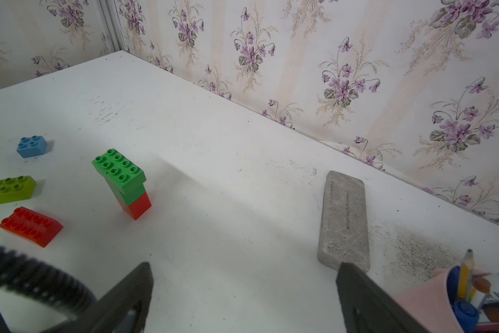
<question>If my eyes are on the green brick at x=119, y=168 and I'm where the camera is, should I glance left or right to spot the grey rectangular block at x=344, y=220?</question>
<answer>right</answer>
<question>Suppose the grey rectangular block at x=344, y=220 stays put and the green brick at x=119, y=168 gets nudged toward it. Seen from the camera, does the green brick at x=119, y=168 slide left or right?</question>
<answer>right</answer>
